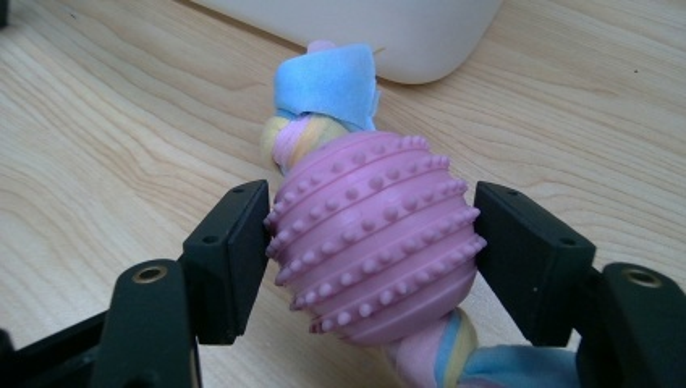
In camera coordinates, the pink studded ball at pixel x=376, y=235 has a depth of 77 mm.
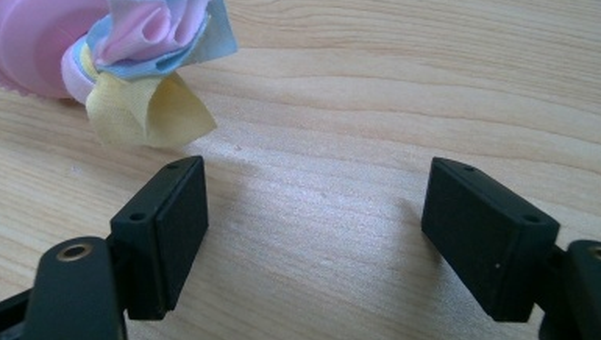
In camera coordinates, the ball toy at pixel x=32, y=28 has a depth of 85 mm.
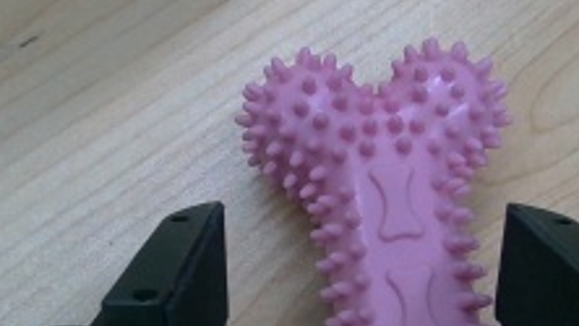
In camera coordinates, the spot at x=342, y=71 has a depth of 102 mm.
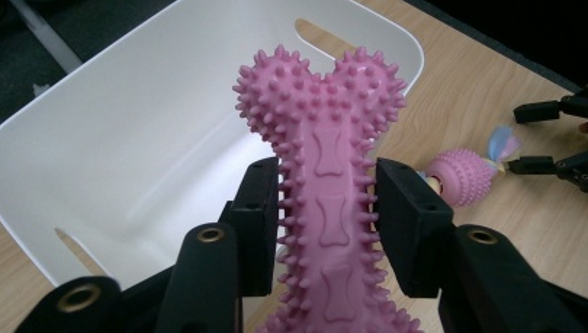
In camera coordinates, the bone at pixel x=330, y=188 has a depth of 85 mm.
